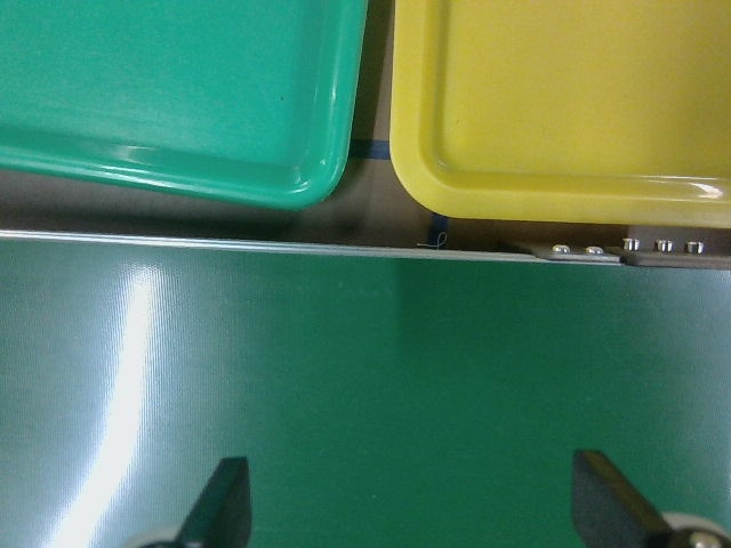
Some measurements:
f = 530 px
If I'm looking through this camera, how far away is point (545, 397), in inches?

It's roughly 9.2 in from the lens.

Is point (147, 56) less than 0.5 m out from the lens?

yes

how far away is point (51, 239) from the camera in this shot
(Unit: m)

That's 0.219 m.

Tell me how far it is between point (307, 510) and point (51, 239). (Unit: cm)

My estimate is 16.2 cm.

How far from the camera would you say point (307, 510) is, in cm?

24.2 cm.

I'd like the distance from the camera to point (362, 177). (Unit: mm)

Estimated at 284 mm.

